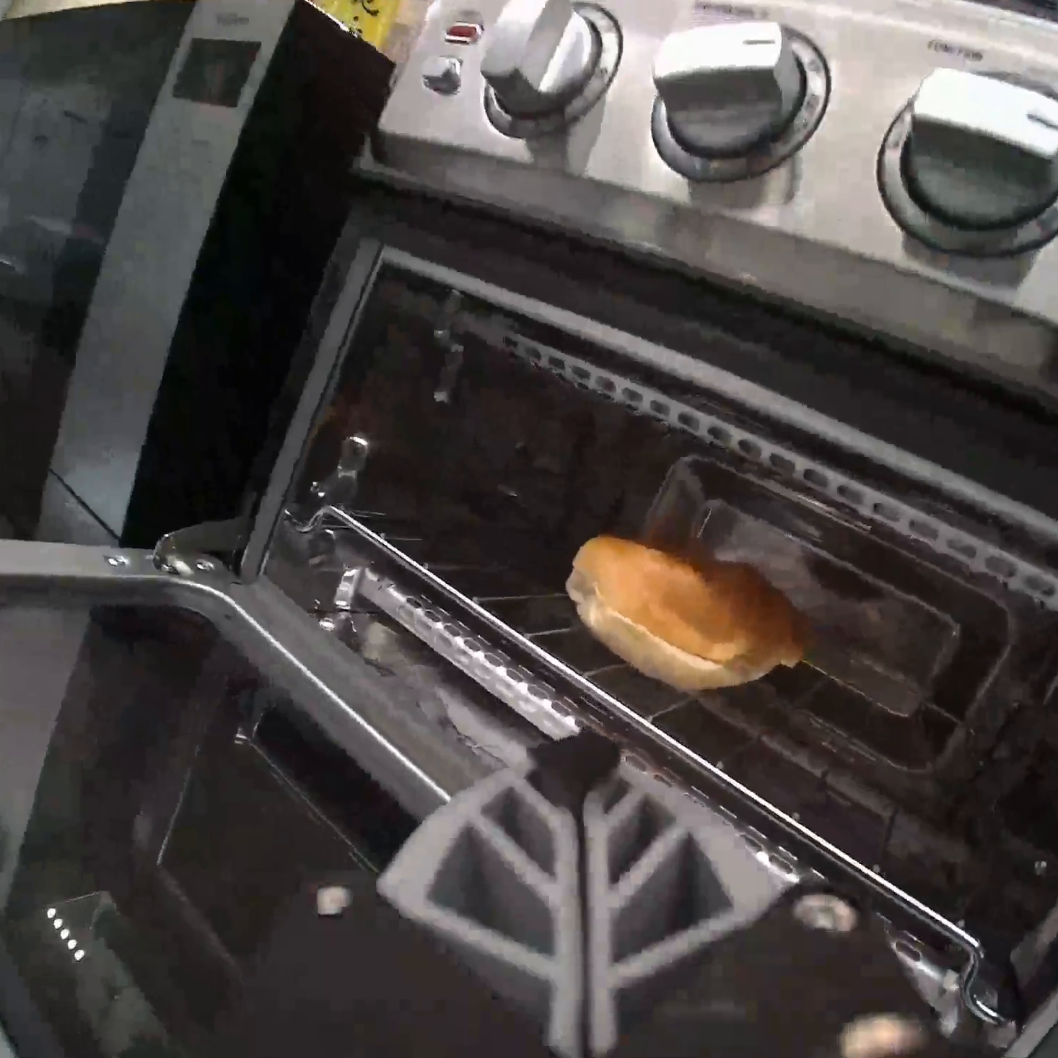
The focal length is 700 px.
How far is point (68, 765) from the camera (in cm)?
16.8
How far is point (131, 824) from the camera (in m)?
0.164
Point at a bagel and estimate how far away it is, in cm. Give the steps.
Pixel: (678, 615)
Edges: (568, 595), (805, 649)
Size in pixels = sqrt((805 - 568)^2 + (649 - 595)^2) = 243 px
Real size ≈ 9.5 cm
Depth = focal length * real size / size in pixels = 700 * 9.5 / 243 = 27.4 cm
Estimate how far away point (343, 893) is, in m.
0.073
